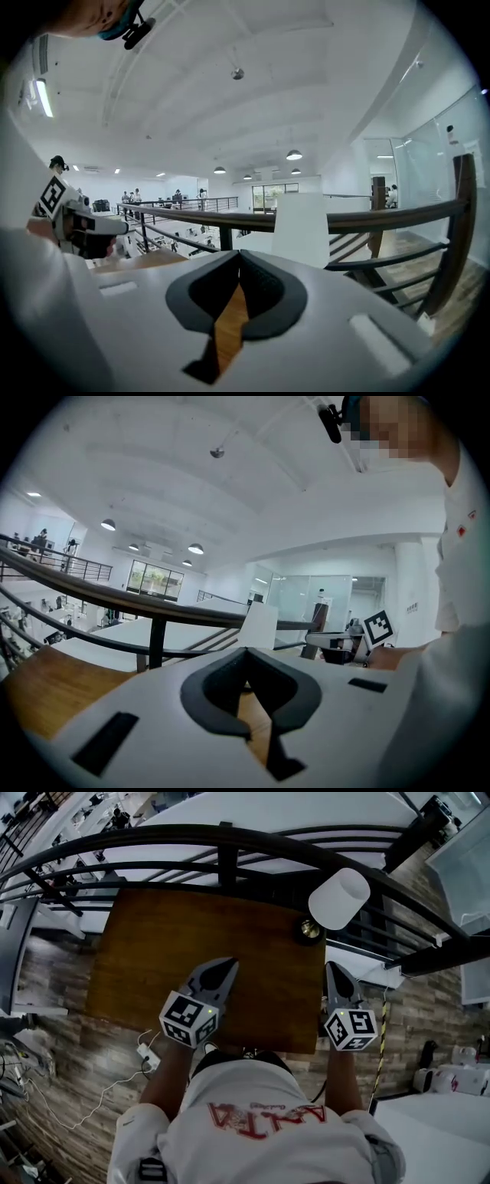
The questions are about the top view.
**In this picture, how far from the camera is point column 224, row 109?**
2.99 m

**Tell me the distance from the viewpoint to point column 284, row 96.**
2.44 m

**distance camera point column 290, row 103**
2.68 m

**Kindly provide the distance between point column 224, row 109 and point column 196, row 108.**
0.84 m

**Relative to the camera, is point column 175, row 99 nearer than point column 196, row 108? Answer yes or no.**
yes

